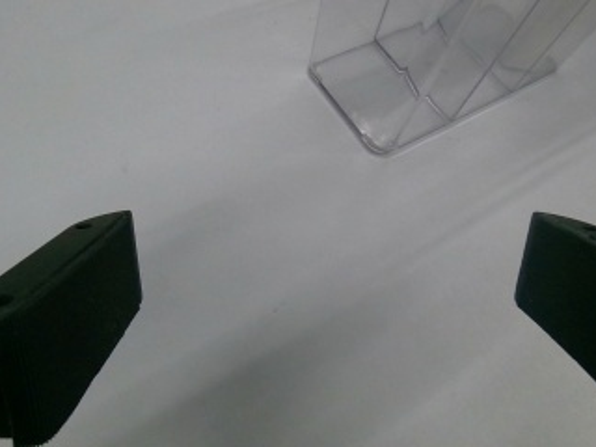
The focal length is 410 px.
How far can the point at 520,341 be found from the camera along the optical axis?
14.7 centimetres

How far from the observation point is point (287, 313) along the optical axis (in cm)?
14.2

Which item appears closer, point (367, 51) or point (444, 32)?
point (444, 32)

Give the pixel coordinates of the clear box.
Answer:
[438, 75]

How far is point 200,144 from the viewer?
16.7 centimetres

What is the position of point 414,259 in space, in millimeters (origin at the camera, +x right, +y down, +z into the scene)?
(45, 14, 156)

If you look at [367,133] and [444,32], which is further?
[367,133]

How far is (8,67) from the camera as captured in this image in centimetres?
17.3

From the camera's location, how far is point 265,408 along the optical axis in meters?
0.13

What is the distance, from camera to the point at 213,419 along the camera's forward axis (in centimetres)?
12.5

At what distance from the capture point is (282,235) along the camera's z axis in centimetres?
15.4

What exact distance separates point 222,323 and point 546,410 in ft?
0.38

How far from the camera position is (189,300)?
0.459 ft

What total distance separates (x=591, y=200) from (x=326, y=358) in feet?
0.46

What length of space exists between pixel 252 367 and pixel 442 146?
12.4cm

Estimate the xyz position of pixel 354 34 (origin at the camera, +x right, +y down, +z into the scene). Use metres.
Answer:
(0.027, -0.091, 0.195)

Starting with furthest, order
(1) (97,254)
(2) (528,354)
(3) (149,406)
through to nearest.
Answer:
(2) (528,354)
(3) (149,406)
(1) (97,254)

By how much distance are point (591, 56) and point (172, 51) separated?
0.740ft
